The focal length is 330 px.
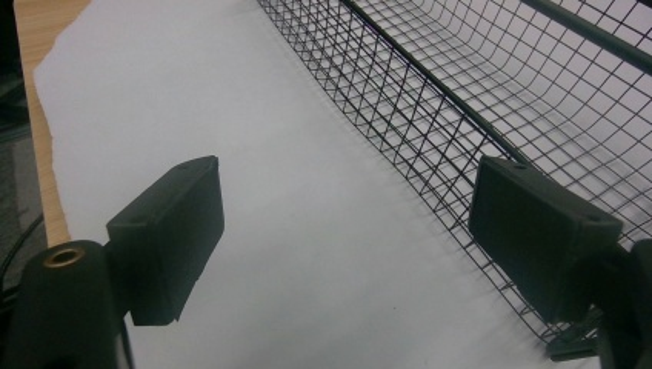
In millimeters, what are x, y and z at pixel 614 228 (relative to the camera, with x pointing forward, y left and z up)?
(67, -59, -9)

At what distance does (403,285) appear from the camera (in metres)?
0.175

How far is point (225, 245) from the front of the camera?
184mm

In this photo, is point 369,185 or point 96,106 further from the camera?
point 96,106

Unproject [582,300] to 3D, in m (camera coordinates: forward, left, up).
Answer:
(0.072, -0.056, -0.025)

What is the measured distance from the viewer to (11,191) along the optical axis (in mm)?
918

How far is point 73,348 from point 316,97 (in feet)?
0.737

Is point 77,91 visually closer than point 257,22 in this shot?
Yes

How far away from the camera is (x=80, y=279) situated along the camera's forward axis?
0.197ft

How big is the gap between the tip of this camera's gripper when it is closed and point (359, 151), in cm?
11.9

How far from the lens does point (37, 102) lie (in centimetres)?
25.3

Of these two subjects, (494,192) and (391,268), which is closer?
(494,192)

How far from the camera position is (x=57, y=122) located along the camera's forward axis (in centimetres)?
23.0

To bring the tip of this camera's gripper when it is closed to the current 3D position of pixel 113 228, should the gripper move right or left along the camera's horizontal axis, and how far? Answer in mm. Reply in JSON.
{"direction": "left", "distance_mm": 48}

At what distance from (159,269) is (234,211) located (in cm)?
12.7

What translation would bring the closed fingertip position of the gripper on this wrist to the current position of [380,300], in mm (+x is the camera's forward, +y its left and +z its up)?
(62, -23, -64)

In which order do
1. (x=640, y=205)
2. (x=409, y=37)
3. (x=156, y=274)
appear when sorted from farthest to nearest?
(x=409, y=37)
(x=640, y=205)
(x=156, y=274)

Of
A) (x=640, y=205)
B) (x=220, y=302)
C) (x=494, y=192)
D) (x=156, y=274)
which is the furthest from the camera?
(x=640, y=205)

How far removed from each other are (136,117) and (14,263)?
2.879 ft

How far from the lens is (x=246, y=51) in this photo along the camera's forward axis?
0.921ft

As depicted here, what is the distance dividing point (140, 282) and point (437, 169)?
0.184m

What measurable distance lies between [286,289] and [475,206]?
108 millimetres

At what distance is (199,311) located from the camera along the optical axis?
0.539 feet

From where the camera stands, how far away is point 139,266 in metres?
0.070

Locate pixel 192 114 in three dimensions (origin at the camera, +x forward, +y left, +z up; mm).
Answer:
(238, 95, 50)

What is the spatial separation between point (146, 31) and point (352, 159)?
225 millimetres

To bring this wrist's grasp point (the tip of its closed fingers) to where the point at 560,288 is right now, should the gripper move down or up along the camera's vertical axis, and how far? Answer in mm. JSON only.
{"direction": "down", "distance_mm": 27}
